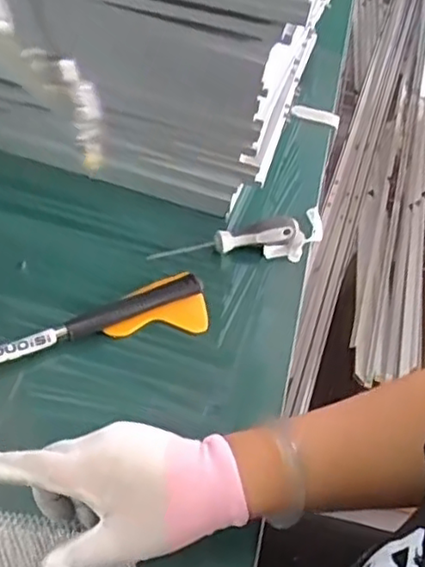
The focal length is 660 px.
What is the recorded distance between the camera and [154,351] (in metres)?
0.90

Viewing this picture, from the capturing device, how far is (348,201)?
98.6 centimetres

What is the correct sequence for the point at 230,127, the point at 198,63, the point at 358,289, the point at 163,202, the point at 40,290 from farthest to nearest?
1. the point at 358,289
2. the point at 40,290
3. the point at 163,202
4. the point at 230,127
5. the point at 198,63

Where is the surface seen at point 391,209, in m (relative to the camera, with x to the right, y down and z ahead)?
(0.273, -0.111, 1.007)

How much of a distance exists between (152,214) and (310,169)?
0.899 feet

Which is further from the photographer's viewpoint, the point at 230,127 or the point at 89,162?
the point at 230,127

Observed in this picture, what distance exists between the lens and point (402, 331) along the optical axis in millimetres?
1042

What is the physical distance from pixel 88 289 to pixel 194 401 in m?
0.23

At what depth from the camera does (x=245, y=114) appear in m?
0.60

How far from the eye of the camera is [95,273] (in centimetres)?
85.4

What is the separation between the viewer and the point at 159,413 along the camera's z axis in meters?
1.01

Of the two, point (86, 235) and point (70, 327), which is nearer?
point (70, 327)

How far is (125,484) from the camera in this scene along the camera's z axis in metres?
0.40

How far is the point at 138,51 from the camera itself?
580 mm

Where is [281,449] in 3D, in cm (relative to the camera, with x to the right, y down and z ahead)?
(4.7, 11.3, 44.1)

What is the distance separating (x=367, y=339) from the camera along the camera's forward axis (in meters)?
1.04

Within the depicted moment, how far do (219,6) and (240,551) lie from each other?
420 mm

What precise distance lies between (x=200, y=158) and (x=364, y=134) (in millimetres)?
504

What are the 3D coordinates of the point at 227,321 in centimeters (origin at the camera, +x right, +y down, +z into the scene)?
(1.9, 4.9, 82.8)

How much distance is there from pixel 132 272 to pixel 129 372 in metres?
0.18

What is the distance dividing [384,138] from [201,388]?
19.61 inches

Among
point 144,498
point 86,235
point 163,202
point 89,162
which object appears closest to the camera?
point 89,162
